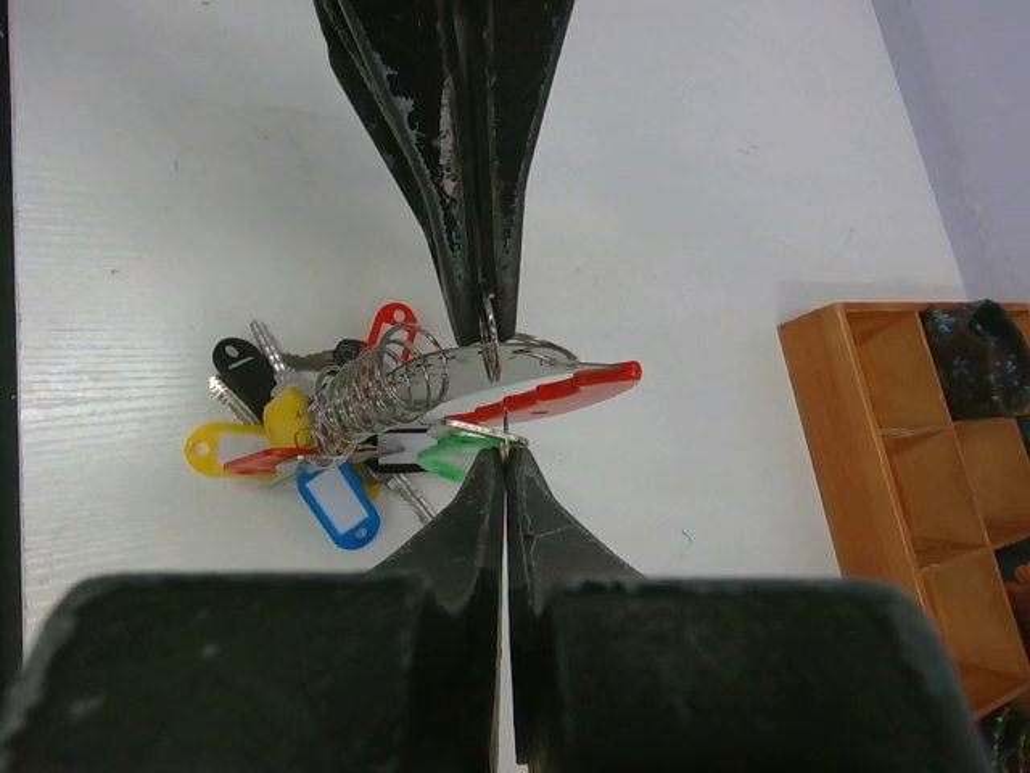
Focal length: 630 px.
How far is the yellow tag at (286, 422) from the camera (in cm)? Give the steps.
True span ~ 2.2 cm
Edge pixels: (282, 391), (290, 447)
Apparent span = sqrt((290 - 282)**2 + (447 - 391)**2) = 57 px
Distance = focal length * true span / apparent span = 630 * 2.2 / 57 = 24.3 cm
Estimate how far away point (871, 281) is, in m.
0.507
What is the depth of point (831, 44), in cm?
57.5
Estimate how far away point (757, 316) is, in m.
0.433
